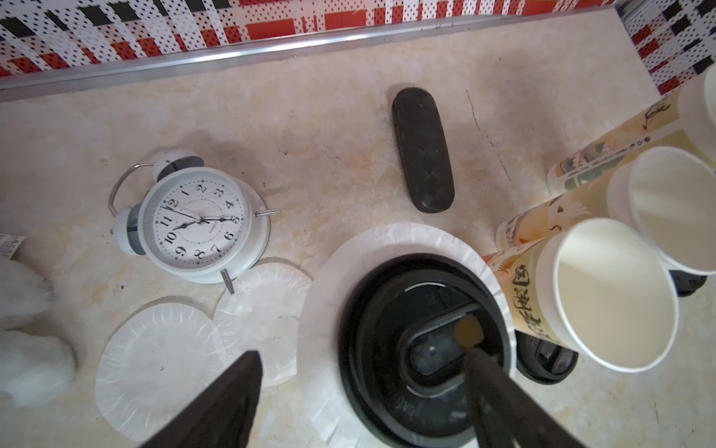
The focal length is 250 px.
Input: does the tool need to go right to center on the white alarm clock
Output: no
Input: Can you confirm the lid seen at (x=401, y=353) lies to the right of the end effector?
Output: yes
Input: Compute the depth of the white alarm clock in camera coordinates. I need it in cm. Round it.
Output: about 25 centimetres
